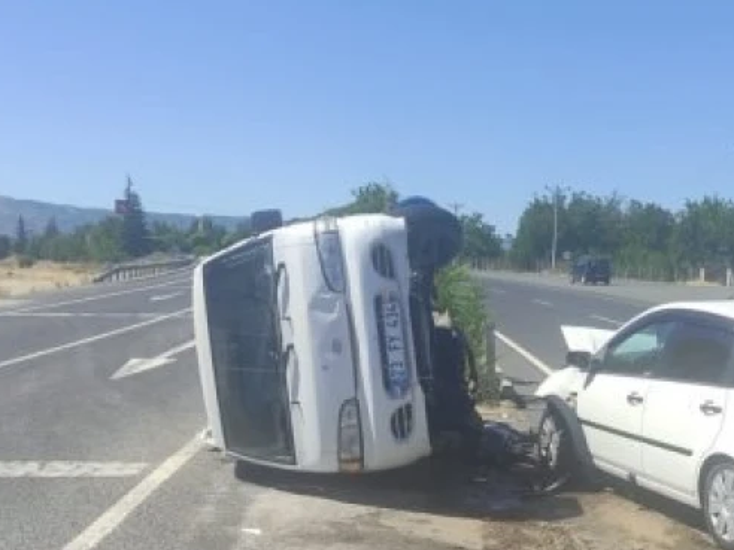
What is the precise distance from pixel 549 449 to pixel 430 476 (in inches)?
37.7

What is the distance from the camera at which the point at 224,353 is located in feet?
30.2

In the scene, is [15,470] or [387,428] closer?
[387,428]

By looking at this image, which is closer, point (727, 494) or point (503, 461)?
point (727, 494)

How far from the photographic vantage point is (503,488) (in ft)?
31.1

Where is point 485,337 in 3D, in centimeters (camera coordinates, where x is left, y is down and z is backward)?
(-147, 78, -1555)

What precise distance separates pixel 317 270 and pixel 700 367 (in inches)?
103

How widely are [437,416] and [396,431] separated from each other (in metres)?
1.02

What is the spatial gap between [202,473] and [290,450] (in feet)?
4.85

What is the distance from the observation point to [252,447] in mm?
9158

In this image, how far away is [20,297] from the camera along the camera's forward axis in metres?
47.8

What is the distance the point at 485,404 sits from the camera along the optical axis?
45.4 ft

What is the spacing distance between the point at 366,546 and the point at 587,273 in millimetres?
69930

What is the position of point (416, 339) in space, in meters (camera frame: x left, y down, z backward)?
(-0.37, 0.48, -9.35)

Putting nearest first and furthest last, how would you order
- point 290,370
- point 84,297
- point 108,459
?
1. point 290,370
2. point 108,459
3. point 84,297

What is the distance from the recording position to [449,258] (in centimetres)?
1037

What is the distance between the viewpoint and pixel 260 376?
893cm

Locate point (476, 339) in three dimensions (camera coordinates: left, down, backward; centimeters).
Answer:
(-135, 79, -1550)

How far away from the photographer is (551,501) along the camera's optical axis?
8.98 meters

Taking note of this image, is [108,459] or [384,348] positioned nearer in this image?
[384,348]

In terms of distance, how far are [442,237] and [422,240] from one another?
18 centimetres

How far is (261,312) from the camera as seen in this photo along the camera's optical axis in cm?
887

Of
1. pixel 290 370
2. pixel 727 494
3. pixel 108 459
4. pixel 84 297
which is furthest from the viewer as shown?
pixel 84 297
